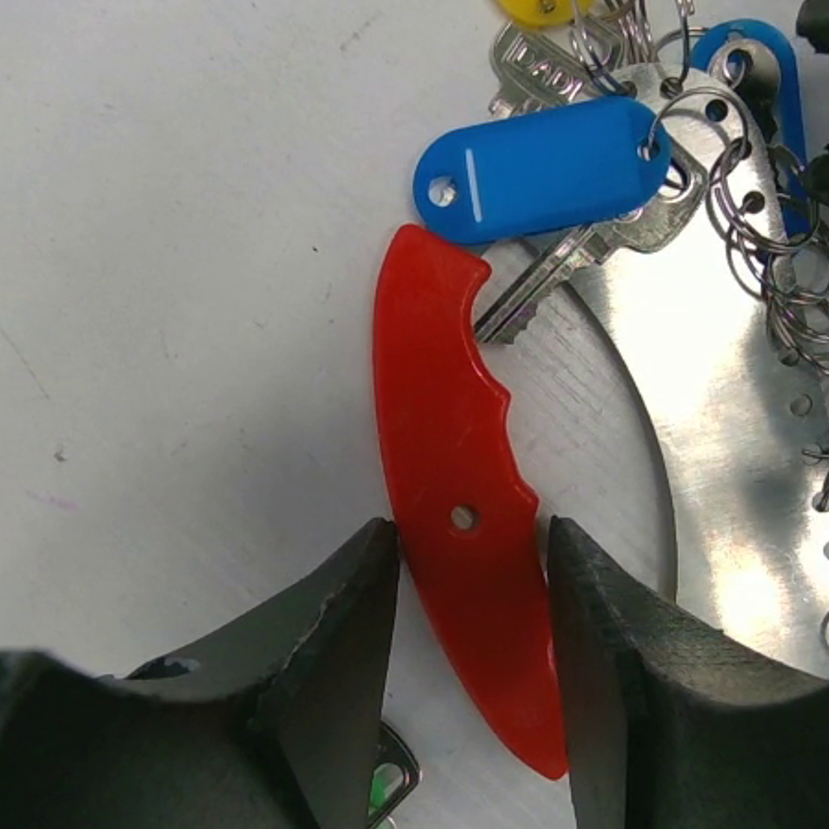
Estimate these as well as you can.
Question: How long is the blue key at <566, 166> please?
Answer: 0.049 meters

